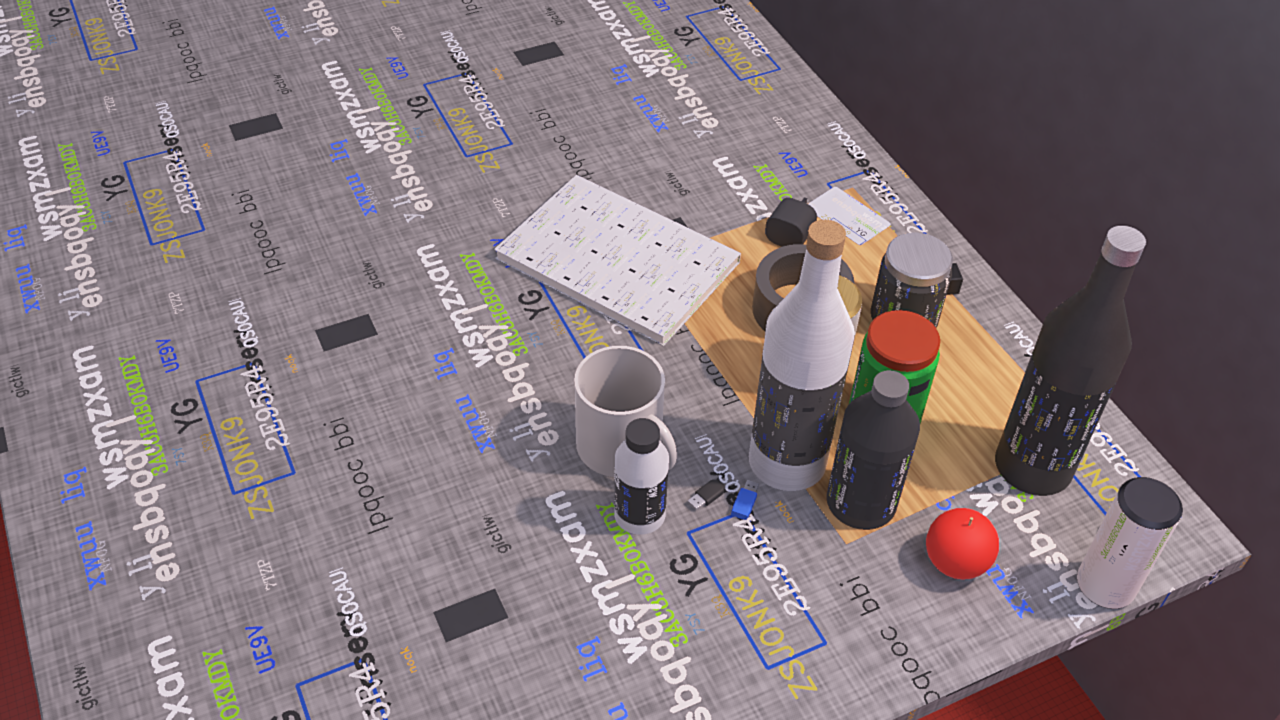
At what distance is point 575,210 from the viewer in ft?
4.881

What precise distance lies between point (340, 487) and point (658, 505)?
305 millimetres

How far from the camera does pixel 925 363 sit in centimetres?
121.4

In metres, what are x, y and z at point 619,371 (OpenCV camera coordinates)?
(-0.020, 0.011, 1.270)

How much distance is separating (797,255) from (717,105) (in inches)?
12.70

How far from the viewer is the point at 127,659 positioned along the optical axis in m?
1.126

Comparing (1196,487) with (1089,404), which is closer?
(1089,404)

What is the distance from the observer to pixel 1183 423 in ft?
5.688

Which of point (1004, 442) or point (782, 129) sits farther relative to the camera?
point (782, 129)

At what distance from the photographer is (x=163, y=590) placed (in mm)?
1171

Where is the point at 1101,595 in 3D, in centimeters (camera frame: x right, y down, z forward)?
(40.8, 20.8, 116.5)

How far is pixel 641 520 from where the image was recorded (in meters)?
1.203

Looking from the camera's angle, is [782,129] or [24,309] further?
[782,129]

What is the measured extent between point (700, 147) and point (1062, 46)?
518 mm

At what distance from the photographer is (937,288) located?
4.365ft

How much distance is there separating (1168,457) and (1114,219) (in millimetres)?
333

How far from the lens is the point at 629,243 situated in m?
1.454
